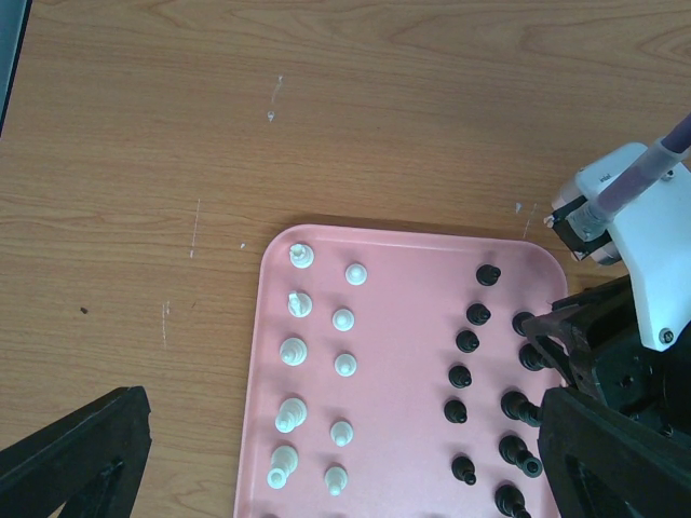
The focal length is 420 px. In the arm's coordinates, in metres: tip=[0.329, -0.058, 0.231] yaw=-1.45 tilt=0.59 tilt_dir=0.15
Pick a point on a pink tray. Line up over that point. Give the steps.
Pink tray: at (421, 286)
Spot straight below the gripper: (351, 353)
Error right in the image ≈ 0.051 m
Error up in the image ≈ 0.049 m
Image right, in the arm's axes = (cos(yaw), sin(yaw)) = (cos(-1.45), sin(-1.45)) = (0.121, -0.993)
Image up, in the arm's axes = (-sin(yaw), cos(yaw)) = (0.993, 0.121)
Move = error right × image right + error up × image up = 0.051 × (0.121, -0.993) + 0.049 × (0.993, 0.121) = (0.055, -0.045) m
New position = tip + move = (0.329, -0.058) + (0.055, -0.045) = (0.384, -0.103) m
Distance to move = √(0.055² + (-0.045)²) = 0.071 m
Already lined up (within 0.02 m)? 0.071 ≥ 0.02, so no
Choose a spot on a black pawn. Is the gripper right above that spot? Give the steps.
Black pawn: at (514, 452)
Spot straight below the gripper: (351, 353)
Error right in the image ≈ 0.111 m
Error up in the image ≈ -0.066 m
Image right, in the arm's axes = (cos(yaw), sin(yaw)) = (cos(-1.45), sin(-1.45)) = (0.121, -0.993)
Image up, in the arm's axes = (-sin(yaw), cos(yaw)) = (0.993, 0.121)
Move = error right × image right + error up × image up = 0.111 × (0.121, -0.993) + (-0.066) × (0.993, 0.121) = (-0.052, -0.118) m
New position = tip + move = (0.329, -0.058) + (-0.052, -0.118) = (0.277, -0.176) m
Distance to move = √((-0.052)² + (-0.118)²) = 0.129 m
Lined up (within 0.02 m)? 0.129 ≥ 0.02, so no
